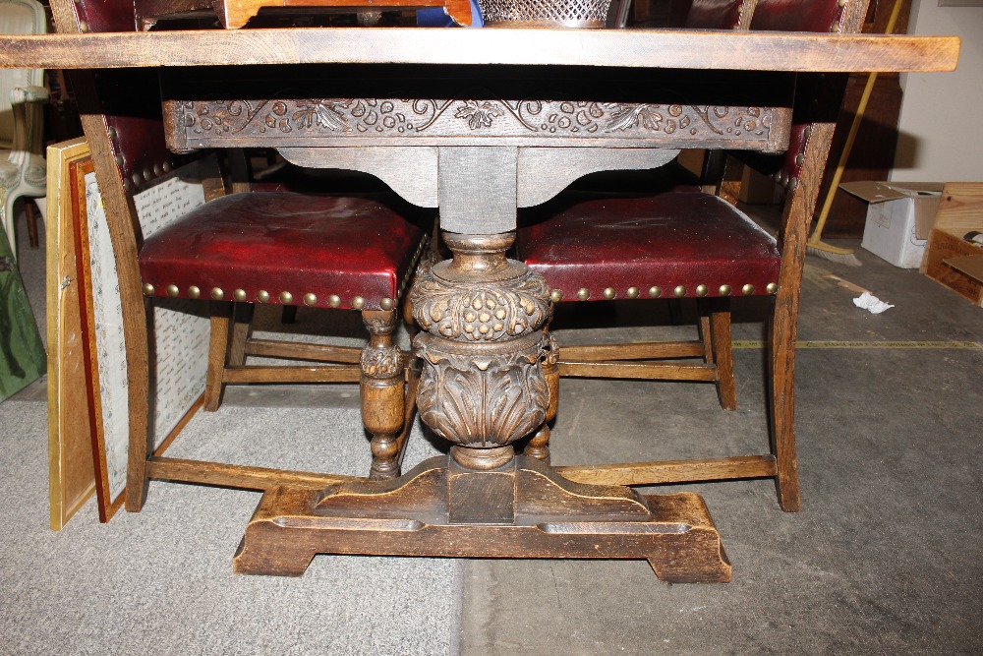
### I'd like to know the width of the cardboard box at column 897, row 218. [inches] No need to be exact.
10 inches.

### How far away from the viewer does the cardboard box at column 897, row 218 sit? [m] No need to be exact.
3.11 meters.

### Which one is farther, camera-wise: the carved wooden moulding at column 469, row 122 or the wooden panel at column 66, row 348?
The wooden panel.

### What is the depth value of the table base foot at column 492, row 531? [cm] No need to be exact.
157 centimeters.

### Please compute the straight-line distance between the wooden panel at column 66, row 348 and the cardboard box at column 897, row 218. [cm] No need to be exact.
232 centimeters.

